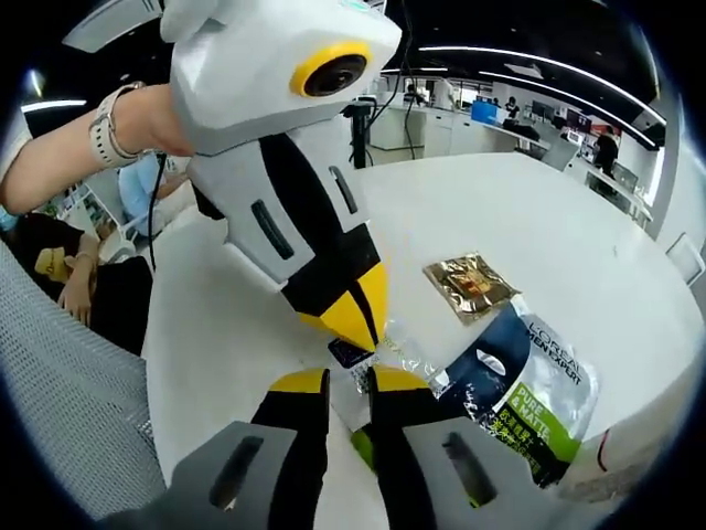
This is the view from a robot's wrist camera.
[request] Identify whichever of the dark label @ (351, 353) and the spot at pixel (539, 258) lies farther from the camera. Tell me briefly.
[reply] The spot at pixel (539, 258) is the more distant one.
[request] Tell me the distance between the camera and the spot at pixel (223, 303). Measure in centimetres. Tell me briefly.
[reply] The spot at pixel (223, 303) sits about 16.5 centimeters away.
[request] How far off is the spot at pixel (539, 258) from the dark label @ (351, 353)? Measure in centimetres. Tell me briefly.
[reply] I'd say 22.1 centimeters.
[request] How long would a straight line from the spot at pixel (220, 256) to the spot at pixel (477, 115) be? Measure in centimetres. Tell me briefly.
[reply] Around 272.0 centimeters.
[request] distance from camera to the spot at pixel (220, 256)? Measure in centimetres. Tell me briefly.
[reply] Approximately 21.2 centimeters.
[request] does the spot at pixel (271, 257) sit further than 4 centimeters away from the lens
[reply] yes
